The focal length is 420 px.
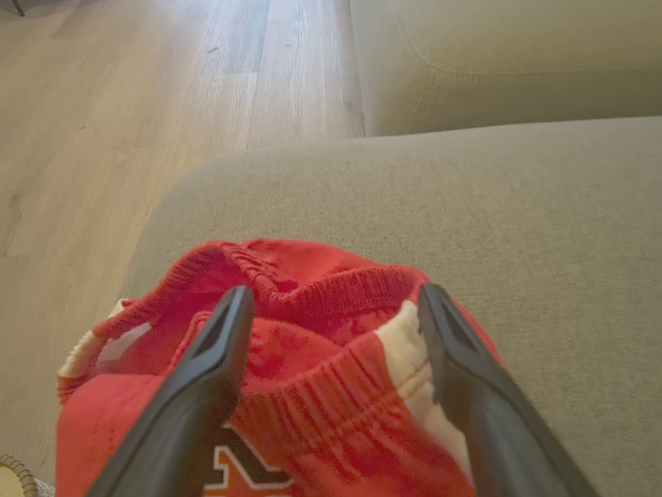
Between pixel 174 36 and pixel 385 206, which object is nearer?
pixel 385 206

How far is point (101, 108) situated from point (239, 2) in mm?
676

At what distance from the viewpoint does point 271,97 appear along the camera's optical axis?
108.8cm

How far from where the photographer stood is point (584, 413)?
201mm

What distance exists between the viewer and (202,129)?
3.340ft

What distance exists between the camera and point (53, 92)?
1168mm

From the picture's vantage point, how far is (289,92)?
109.9 centimetres

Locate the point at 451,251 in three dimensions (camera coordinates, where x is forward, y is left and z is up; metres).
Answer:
(0.271, -0.079, -0.002)

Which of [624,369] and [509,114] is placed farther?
[509,114]

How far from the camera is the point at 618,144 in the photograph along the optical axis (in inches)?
13.43

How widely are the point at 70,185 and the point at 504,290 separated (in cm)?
97.1

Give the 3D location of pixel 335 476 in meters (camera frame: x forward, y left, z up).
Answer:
(0.103, -0.001, -0.058)

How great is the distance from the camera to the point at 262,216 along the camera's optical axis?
1.031ft

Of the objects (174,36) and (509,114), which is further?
(174,36)

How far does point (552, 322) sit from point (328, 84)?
1006 mm

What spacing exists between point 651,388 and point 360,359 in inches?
7.78

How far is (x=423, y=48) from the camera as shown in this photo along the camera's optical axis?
20.73 inches

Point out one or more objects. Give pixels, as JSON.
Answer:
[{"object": "garment", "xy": [315, 380]}]
